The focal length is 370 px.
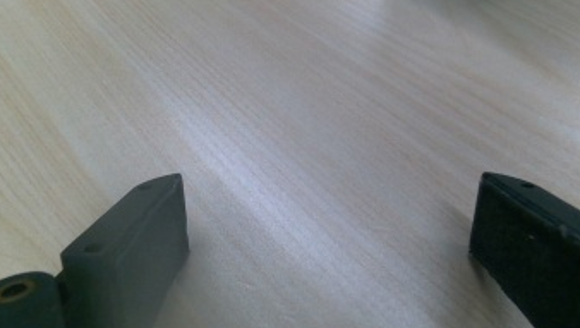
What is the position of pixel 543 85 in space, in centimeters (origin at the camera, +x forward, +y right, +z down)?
(13.0, 9.0, -2.8)

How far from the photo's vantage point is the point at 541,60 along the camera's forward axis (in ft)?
0.45

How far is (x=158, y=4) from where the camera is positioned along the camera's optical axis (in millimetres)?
157

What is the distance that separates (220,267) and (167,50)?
87mm

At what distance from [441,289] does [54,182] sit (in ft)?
0.39

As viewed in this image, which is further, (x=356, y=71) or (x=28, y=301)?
(x=356, y=71)

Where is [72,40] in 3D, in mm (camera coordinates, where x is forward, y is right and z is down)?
(147, -85, -48)

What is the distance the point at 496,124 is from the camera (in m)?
0.12

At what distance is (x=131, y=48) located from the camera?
0.14 m

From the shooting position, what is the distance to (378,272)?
0.10 meters

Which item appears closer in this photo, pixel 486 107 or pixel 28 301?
pixel 28 301

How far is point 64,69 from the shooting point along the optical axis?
0.14m

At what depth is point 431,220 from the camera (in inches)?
4.21

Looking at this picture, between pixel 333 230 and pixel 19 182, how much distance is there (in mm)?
97

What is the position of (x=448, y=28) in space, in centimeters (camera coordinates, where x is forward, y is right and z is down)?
(14.6, 6.2, -5.3)

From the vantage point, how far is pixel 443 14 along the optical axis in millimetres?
149

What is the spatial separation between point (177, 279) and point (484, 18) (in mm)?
148

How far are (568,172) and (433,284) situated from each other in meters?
0.06

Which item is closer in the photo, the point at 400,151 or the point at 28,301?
the point at 28,301

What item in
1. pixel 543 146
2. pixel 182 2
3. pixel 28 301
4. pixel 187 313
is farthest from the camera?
pixel 182 2

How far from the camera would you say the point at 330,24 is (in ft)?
0.49

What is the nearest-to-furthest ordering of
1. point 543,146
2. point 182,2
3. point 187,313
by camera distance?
point 187,313 → point 543,146 → point 182,2

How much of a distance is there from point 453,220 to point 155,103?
0.10 metres
